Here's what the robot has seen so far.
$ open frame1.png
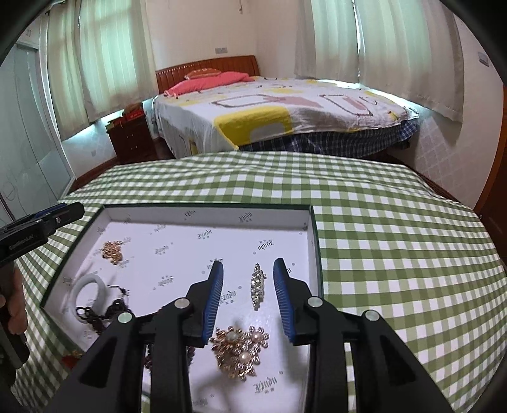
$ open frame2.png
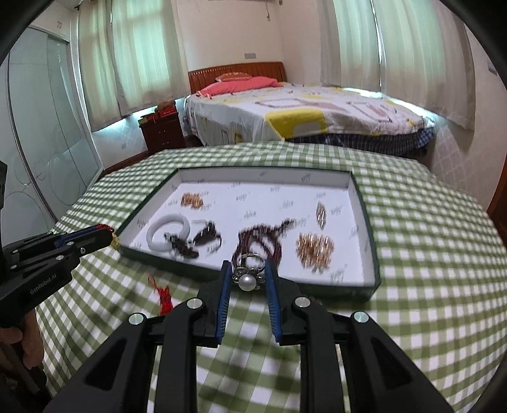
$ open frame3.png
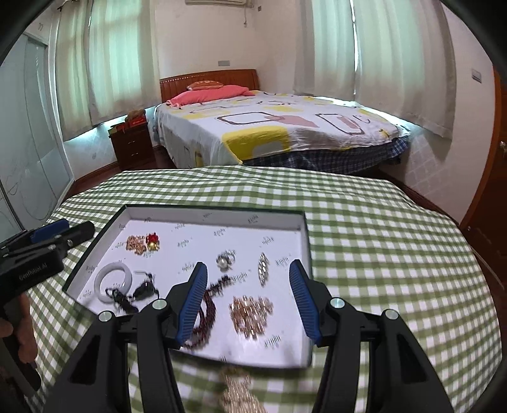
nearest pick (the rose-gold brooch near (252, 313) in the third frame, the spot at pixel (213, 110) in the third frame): the rose-gold brooch near (252, 313) in the third frame
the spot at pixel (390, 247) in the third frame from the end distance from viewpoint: 0.191m
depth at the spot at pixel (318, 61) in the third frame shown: 1.289m
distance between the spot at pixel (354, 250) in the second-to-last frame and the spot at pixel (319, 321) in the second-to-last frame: 0.174m
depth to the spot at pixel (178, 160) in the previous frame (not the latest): 0.493m
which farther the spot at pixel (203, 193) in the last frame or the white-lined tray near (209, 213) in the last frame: the spot at pixel (203, 193) in the last frame
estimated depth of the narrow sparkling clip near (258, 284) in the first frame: 0.182m
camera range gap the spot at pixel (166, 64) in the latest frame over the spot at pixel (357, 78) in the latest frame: 0.551m
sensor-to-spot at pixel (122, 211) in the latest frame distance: 0.320m
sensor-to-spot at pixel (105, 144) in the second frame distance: 1.918m
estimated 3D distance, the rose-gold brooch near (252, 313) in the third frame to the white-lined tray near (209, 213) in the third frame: 0.173m
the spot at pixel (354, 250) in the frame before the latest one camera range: 0.206m
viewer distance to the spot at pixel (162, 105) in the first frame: 1.237m
